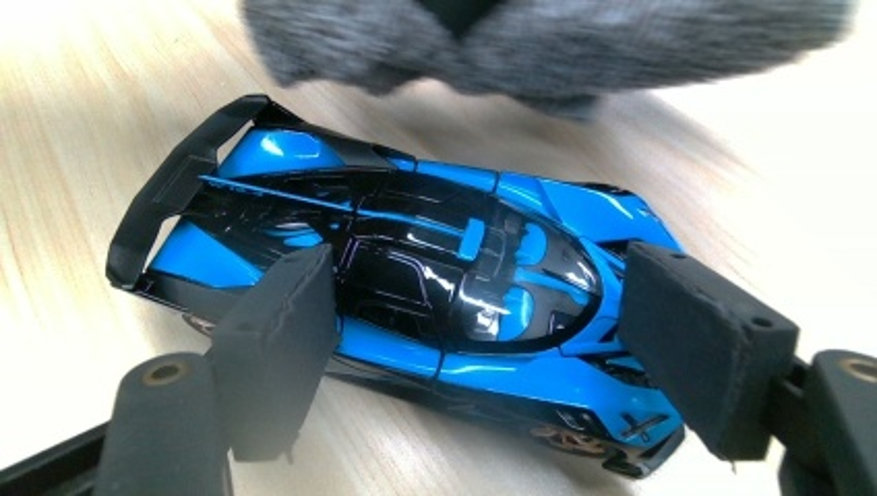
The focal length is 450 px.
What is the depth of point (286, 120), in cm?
13.5
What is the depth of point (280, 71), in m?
0.14
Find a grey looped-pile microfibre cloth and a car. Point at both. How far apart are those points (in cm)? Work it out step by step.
Grey looped-pile microfibre cloth: pixel (553, 52), depth ≈ 11.0 cm
Car: pixel (478, 251), depth ≈ 10.3 cm
Offset in the image plane ≈ 5.3 cm
Depth offset = 11.0 - 10.3 = 0.7 cm
Straight-line distance = √(offset in the image plane² + depth offset²) = √(5.3² + 0.7²) = 5.3 cm
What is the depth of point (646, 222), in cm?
11.5
